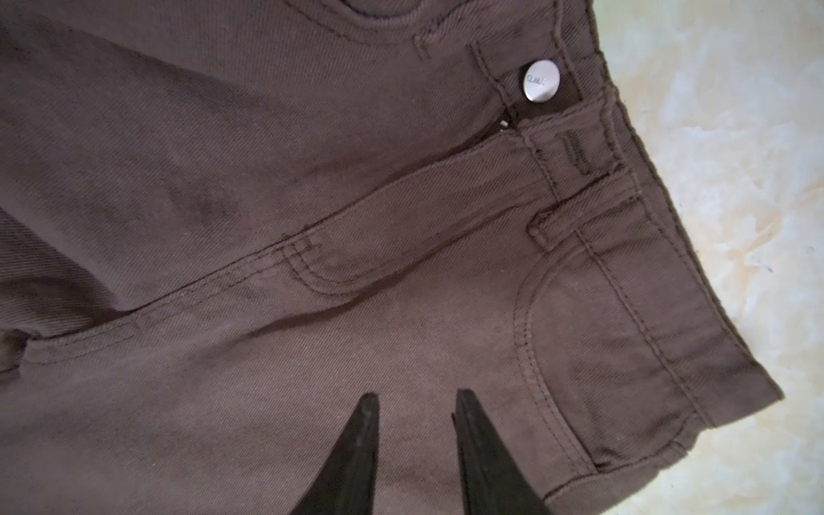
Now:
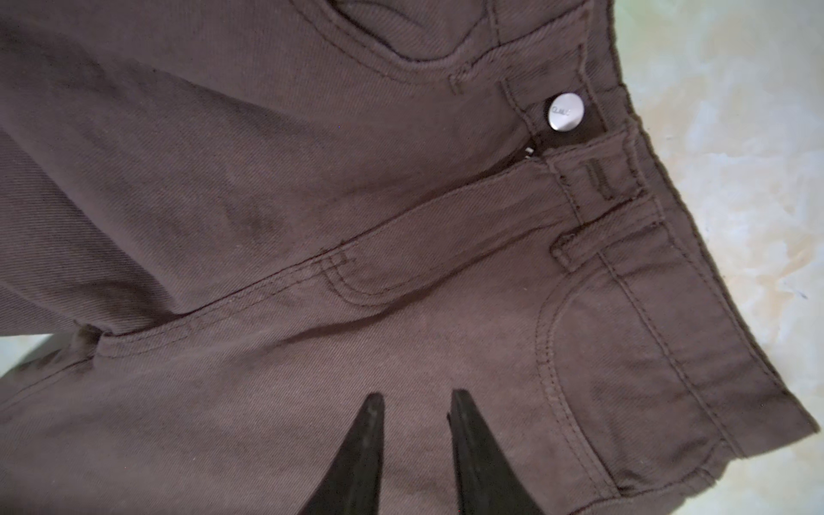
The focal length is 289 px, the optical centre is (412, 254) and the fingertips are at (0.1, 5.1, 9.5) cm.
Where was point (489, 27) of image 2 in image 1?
out of view
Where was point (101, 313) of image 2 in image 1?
[25, 314]
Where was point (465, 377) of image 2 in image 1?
[443, 363]
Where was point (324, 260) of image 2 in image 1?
[286, 247]
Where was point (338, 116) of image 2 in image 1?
[293, 85]
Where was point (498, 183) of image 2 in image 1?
[471, 158]
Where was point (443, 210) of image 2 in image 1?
[414, 189]
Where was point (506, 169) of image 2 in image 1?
[479, 143]
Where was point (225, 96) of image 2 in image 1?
[161, 61]
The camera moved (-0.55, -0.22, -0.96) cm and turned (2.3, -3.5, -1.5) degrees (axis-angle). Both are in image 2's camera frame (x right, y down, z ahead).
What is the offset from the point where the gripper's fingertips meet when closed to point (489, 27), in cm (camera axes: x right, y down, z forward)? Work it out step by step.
Match in image 1: out of view, so can't triangulate
Estimated depth ≈ 12.2 cm
Right of the camera ≈ 3.3 cm
Down from the camera ≈ -9.0 cm
Offset = (right, down, depth) - fingertips = (3.3, -9.0, 12.2) - (0.1, 5.1, 9.5) = (3.2, -14.1, 2.7) cm
Would closing now pinch that exact spot? no
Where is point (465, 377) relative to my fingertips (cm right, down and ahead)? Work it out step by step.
Match in image 1: (443, 363)
Lens distortion: small
Corrected for the turn = (443, 363) rotated by (-2.3, 3.5, 1.5) degrees = (459, 378)
Shift in x = 459 - 465 = -6 px, too small to triangulate
Estimated depth ≈ 16.1 cm
Right of the camera ≈ 3.0 cm
Down from the camera ≈ 6.4 cm
Offset = (right, down, depth) - fingertips = (3.0, 6.4, 16.1) - (0.1, 5.1, 9.5) = (2.9, 1.3, 6.6) cm
Would closing now pinch that exact spot? no
